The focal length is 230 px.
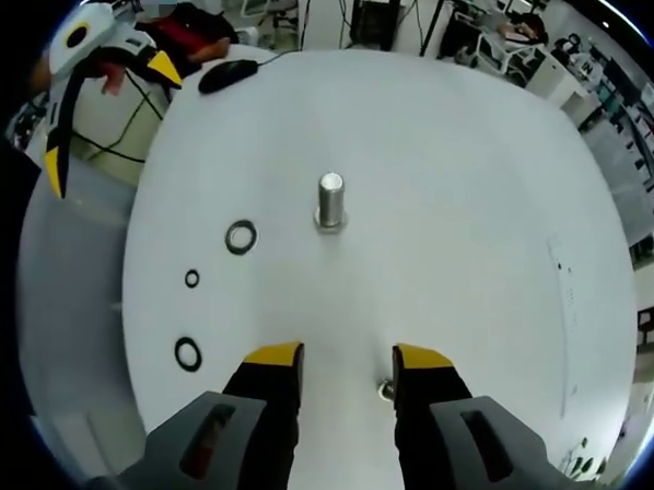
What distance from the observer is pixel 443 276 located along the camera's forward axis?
205 millimetres

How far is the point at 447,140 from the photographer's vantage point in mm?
264

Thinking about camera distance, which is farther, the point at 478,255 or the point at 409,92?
the point at 409,92

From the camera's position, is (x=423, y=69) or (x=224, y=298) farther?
(x=423, y=69)

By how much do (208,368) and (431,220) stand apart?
266mm

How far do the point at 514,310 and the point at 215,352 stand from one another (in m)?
0.32

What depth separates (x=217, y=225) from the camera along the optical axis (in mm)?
219

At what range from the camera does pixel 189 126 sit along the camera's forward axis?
10.64 inches

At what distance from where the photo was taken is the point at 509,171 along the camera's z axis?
25.4cm

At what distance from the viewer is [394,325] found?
0.625 feet

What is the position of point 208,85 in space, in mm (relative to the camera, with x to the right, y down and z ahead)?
(-201, -263, 281)

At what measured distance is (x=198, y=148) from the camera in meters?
0.25

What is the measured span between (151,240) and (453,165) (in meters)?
0.38

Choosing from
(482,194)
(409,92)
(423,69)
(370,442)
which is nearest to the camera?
(370,442)

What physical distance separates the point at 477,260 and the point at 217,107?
406 mm

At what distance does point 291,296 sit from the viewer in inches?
7.80

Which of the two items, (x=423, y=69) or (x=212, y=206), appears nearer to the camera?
(x=212, y=206)

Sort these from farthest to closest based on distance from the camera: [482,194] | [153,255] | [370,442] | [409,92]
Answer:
[409,92]
[482,194]
[153,255]
[370,442]

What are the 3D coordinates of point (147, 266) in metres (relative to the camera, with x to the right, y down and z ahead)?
(-0.204, 0.024, 0.204)

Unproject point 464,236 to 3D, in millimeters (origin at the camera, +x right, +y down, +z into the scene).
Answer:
(147, -9, 218)

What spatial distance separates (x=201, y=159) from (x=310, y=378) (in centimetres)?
27.4

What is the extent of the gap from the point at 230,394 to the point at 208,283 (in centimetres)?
15.6

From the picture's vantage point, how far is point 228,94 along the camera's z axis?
0.29 meters
